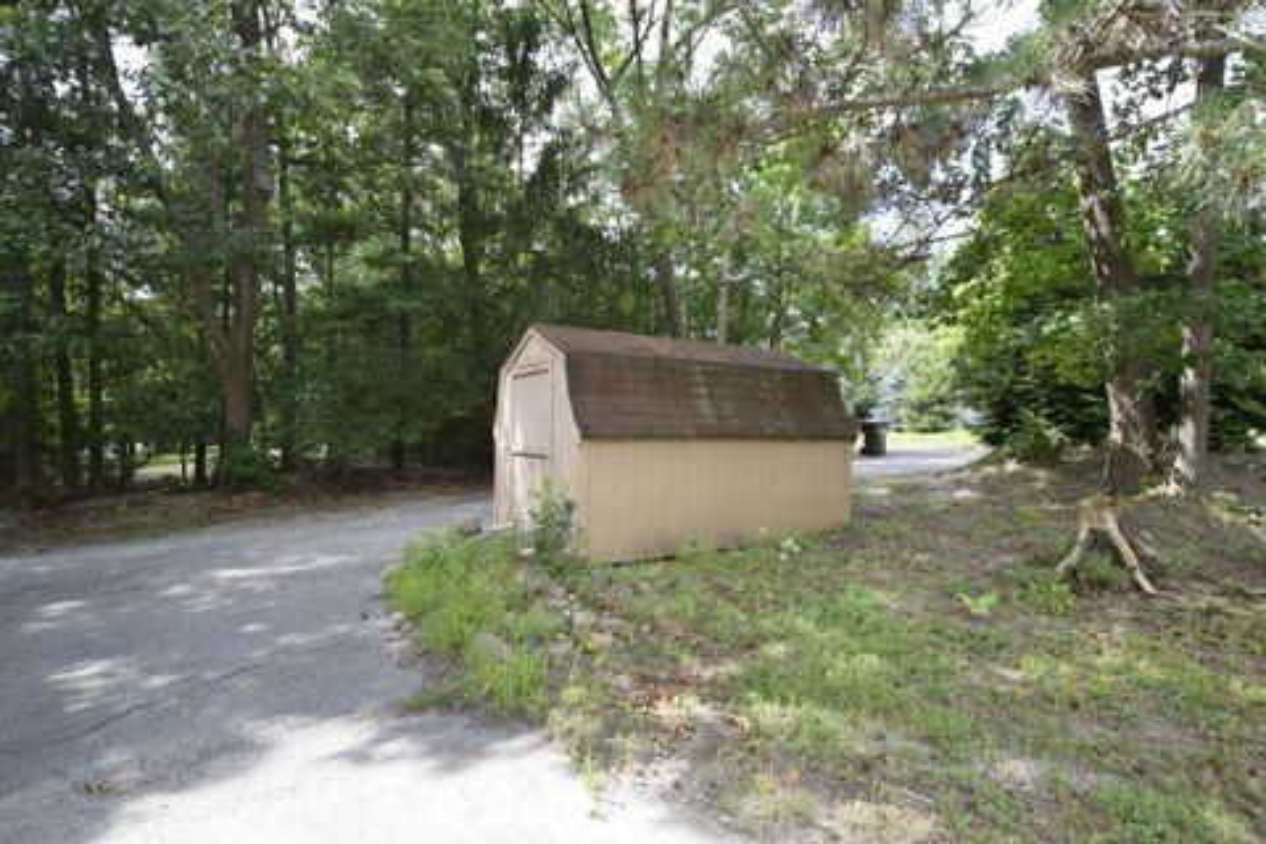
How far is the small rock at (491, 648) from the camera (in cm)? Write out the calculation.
Edge pixels: (473, 636), (512, 657)
Real span ≈ 25.4 cm
Span in pixels = sqrt((512 - 473)^2 + (657 - 636)^2) = 44 px
Focal length ≈ 700 px
Distance from the camera = focal length * real span / span in pixels = 700 * 25.4 / 44 = 404.1 cm
